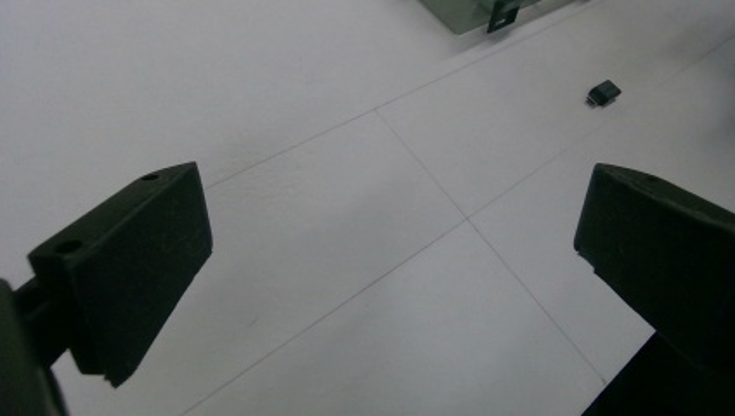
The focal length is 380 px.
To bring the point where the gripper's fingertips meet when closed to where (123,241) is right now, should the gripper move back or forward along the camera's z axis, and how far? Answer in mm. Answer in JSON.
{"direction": "back", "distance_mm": 44}

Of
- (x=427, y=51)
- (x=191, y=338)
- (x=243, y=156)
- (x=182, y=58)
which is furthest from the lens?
(x=427, y=51)

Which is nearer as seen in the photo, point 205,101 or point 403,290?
point 403,290

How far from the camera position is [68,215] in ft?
0.612

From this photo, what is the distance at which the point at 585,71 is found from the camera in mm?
292

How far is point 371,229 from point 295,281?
49mm

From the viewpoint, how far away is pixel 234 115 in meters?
0.228

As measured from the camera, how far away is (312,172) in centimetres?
21.8

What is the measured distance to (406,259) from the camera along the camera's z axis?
20.2 cm

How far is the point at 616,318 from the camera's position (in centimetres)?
20.5

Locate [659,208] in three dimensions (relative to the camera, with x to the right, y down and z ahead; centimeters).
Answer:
(5.5, 0.0, 7.1)

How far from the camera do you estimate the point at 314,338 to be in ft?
0.582

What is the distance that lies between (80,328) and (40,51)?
0.258 metres

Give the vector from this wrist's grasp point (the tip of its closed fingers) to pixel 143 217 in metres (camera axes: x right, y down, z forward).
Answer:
(-0.046, 0.006, -0.040)

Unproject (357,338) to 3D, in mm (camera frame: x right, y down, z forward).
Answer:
(-5, 63, 180)

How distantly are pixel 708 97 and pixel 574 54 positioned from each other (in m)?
0.112

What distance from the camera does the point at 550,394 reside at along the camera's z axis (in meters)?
0.181

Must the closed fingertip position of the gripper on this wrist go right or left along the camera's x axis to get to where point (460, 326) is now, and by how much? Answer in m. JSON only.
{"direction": "right", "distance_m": 0.042}

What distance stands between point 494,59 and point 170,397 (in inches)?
11.49

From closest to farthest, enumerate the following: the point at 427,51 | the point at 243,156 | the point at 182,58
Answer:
the point at 243,156 → the point at 182,58 → the point at 427,51

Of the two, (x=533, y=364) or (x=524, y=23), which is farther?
(x=524, y=23)

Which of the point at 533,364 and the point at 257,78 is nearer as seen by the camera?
the point at 533,364

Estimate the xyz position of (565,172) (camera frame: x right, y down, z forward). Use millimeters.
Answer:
(130, -23, 245)

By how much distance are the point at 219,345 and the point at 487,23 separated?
29.1 cm

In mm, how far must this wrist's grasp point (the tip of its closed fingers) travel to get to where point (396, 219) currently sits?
105

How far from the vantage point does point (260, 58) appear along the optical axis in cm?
25.2

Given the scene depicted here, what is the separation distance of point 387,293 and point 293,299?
0.047m
